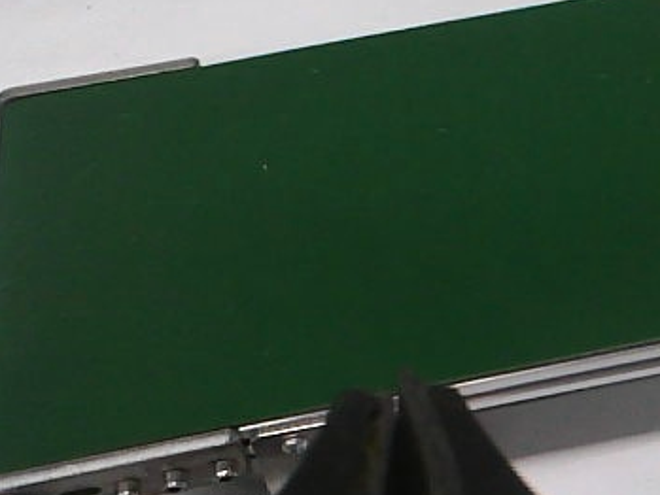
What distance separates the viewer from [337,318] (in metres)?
0.294

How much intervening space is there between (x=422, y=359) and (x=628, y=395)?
0.338ft

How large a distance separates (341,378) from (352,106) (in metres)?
0.110

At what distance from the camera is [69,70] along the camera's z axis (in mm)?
467

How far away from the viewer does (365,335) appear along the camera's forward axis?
11.40 inches

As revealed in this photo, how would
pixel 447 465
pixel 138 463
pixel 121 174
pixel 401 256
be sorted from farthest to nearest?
pixel 121 174 → pixel 401 256 → pixel 138 463 → pixel 447 465

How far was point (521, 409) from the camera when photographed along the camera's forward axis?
34.1 cm

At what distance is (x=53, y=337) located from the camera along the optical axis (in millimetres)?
302

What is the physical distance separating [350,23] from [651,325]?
0.812ft

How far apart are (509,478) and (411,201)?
230mm

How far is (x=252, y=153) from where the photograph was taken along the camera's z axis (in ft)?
1.101

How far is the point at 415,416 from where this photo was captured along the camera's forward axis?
106 millimetres

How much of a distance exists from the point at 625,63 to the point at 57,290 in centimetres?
21.7

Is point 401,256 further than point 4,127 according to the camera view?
No

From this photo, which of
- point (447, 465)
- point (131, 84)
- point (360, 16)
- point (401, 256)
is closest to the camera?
point (447, 465)

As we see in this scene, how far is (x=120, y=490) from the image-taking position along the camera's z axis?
0.917ft

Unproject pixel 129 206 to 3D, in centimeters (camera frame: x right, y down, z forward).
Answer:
(-6.9, -1.4, 32.8)

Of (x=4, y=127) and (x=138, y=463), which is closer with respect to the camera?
(x=138, y=463)

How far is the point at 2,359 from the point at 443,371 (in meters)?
0.138

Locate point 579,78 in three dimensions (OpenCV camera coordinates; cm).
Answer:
(9.2, -6.3, 33.8)

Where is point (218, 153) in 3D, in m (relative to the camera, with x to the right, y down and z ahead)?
(-0.040, -0.034, 0.337)

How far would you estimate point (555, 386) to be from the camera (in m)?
0.285

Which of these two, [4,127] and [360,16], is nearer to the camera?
[4,127]
